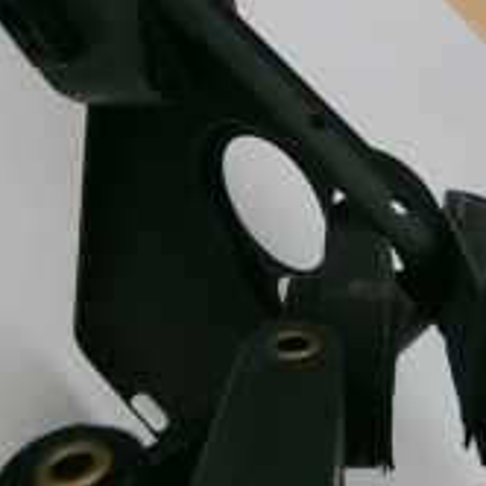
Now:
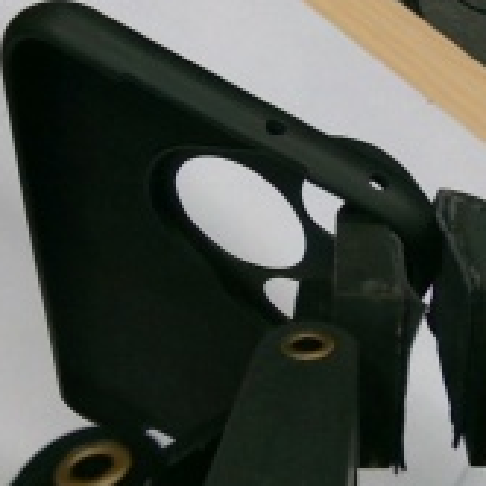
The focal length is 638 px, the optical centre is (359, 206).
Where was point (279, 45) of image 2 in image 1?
[412, 34]
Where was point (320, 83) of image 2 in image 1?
[449, 81]
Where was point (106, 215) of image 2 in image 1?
moved
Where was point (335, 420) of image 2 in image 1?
on the gripper
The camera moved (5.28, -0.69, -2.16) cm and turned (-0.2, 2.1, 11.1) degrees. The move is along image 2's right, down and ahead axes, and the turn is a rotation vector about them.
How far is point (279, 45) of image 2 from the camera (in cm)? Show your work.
In image 1: (412, 34)
Lens distortion: small
Without the rotation = (412, 34) rotated by (0.2, -2.1, -11.1) degrees = (354, 27)
Disparity in x = 354 - 279 = 75 px
Pixels from centre = 354 - 359 = -5 px
Depth = (focal length * move right - pixels from centre * move ahead) / disparity = (638 * 5.28 - (-5) * (-2.16)) / 75 = (3368.64 - 10.8) / 75 = 3357.84 / 75 = 44.8 cm
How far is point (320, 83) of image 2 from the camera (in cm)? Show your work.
In image 1: (449, 81)
Lens distortion: small
Without the rotation = (449, 81) rotated by (0.2, -2.1, -11.1) degrees = (400, 66)
Disparity in x = 400 - 320 = 80 px
Pixels from centre = 400 - 359 = 41 px
Depth = (focal length * move right - pixels from centre * move ahead) / disparity = (638 * 5.28 - 41 * (-2.16)) / 80 = (3368.64 - (-88.56)) / 80 = 3457.2 / 80 = 43.2 cm
